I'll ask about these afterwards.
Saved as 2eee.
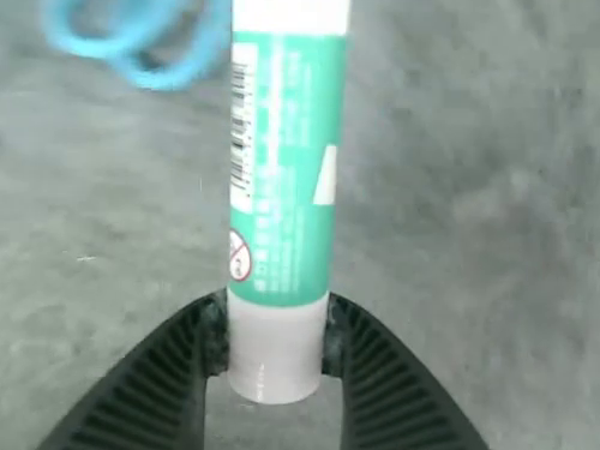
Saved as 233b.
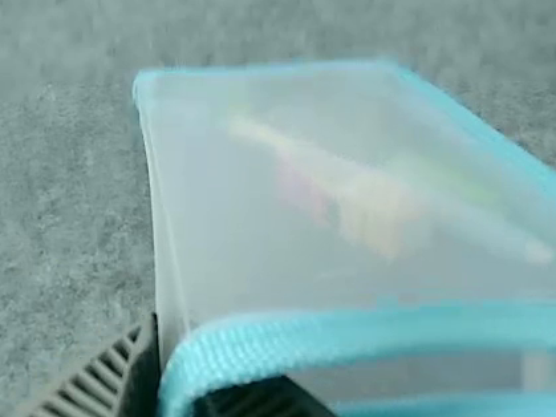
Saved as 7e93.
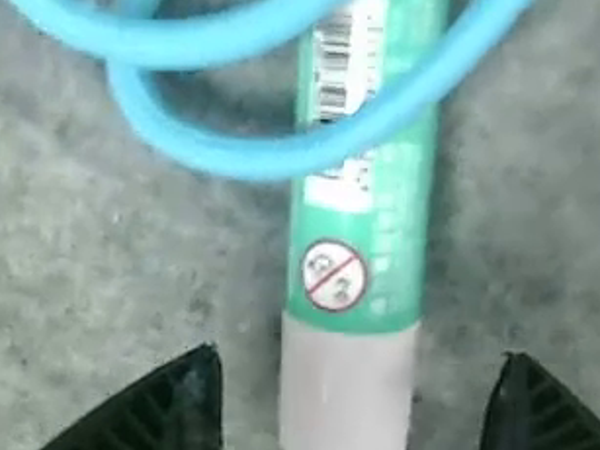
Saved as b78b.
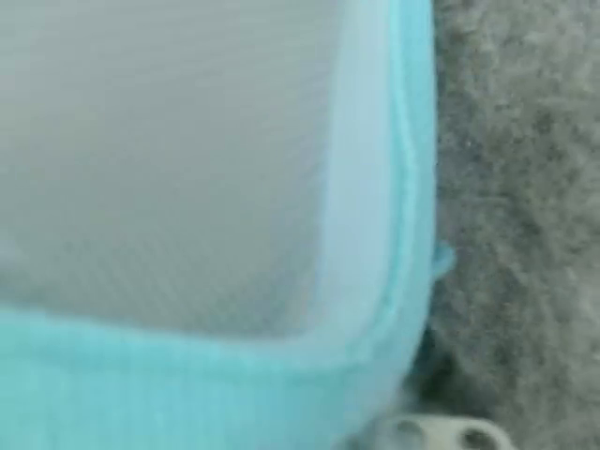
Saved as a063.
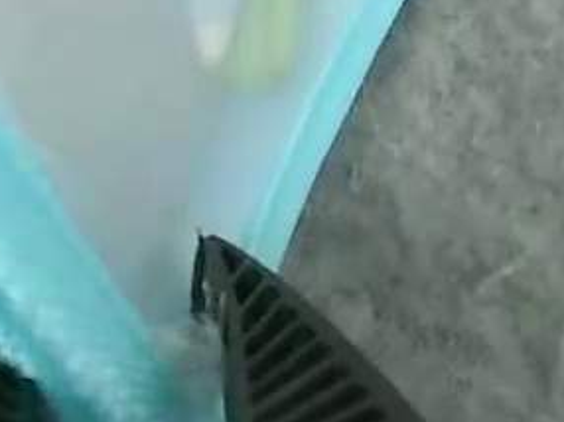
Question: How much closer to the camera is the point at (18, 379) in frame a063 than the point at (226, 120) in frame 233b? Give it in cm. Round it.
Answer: 17 cm.

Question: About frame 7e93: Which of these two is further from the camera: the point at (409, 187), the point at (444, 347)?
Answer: The point at (444, 347).

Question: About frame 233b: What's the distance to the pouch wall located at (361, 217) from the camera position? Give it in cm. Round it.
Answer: 24 cm.

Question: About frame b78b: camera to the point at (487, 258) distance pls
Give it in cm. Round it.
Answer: 14 cm.

